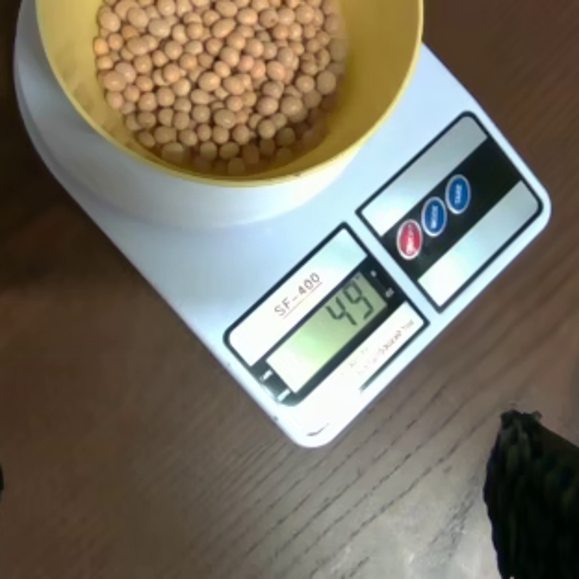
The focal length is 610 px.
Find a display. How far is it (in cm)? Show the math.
Position in the image: (355, 307)
Edge pixels: (280, 375), (373, 287)
Apparent span = √((373 − 280)² + (375 − 287)²) = 128 px
Actual span ≈ 5.2 cm
Distance = focal length × actual span ÷ apparent span = 610 × 5.2 ÷ 128 = 24.8 cm
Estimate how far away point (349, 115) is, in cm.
20.5
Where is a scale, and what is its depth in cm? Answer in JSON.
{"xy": [318, 292], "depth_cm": 24.1}
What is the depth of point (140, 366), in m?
0.251
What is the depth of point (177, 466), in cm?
24.8
